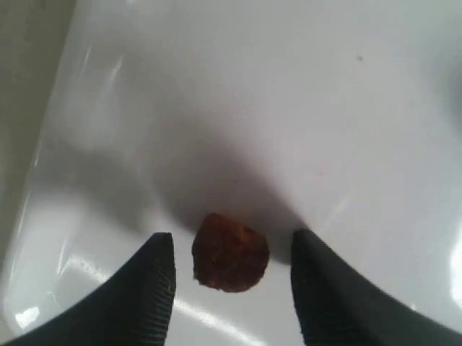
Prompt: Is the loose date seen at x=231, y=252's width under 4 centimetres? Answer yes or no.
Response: yes

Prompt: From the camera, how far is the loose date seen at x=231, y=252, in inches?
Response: approx. 4 inches

